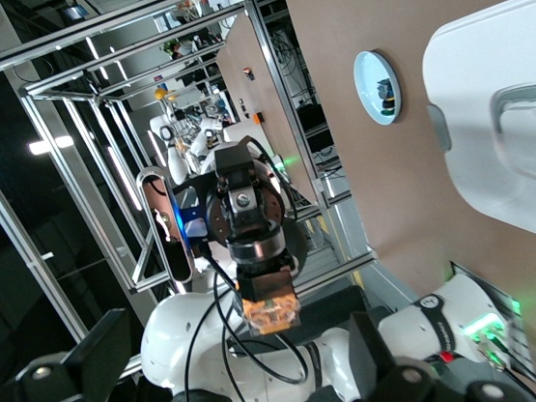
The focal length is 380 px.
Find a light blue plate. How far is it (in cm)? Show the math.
Position in the image: (373, 69)
Endpoints: (367, 51), (388, 123)
Size in the image = sqrt((388 - 367)^2 + (123 - 51)^2) = 75 px
Physical size ≈ 17.9 cm
Depth = focal length * physical size / size in the image = 380 * 17.9 / 75 = 90.7 cm
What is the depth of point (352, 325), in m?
0.14
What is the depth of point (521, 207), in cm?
40.3
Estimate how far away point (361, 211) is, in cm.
145.0
